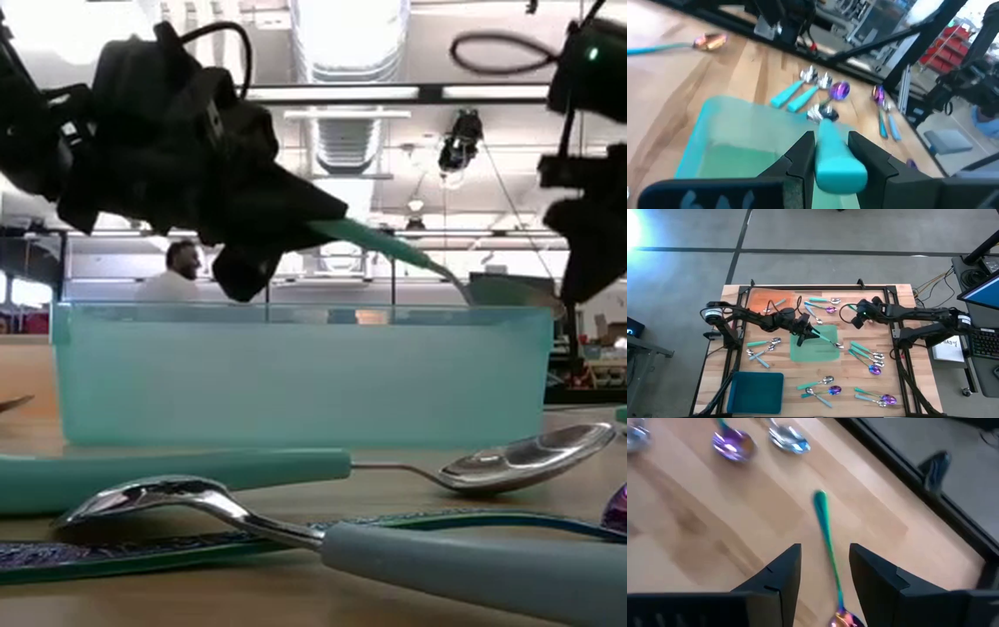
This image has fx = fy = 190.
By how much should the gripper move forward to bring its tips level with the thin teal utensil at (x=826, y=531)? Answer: 108 millimetres
